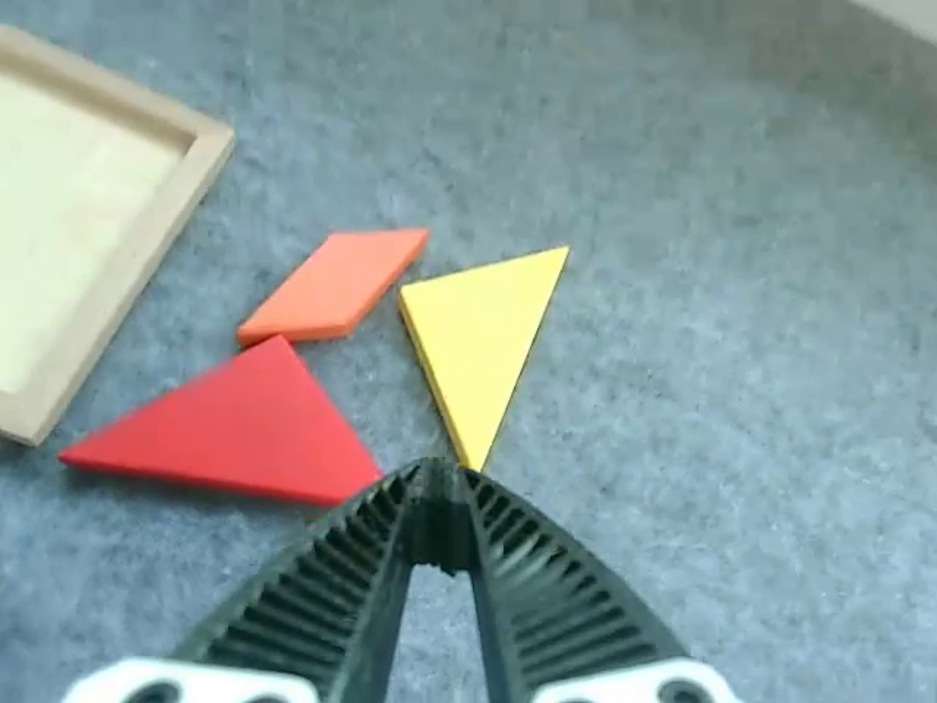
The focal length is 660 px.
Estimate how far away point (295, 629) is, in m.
0.082
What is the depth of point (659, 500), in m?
0.228
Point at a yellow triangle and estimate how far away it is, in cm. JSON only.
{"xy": [473, 321], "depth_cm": 22.5}
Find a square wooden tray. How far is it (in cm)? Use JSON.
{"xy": [109, 164], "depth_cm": 21.9}
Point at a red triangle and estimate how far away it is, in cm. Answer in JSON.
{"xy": [252, 425], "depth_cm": 19.1}
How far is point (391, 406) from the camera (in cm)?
21.5
